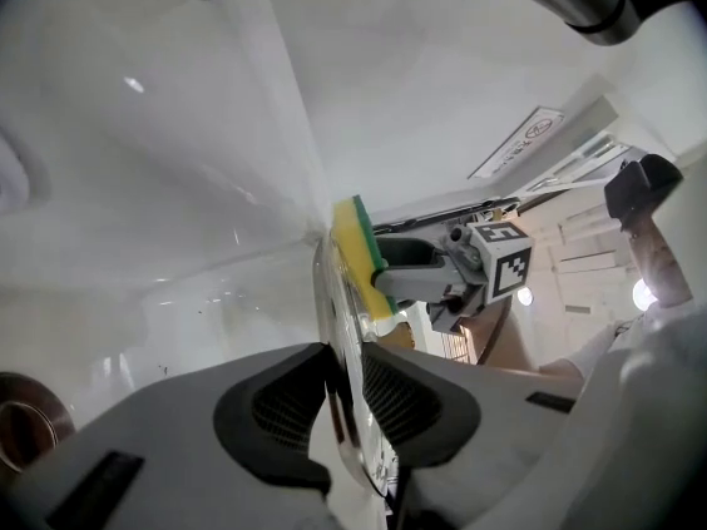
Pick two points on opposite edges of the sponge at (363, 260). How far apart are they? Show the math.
Actual span ~ 13.7 cm
Edges: (341, 201), (384, 317)
Span in the image = sqrt((384 - 341)**2 + (317 - 201)**2) = 124 px
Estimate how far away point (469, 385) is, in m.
0.052
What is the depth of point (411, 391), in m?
0.062
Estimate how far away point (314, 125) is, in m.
0.183
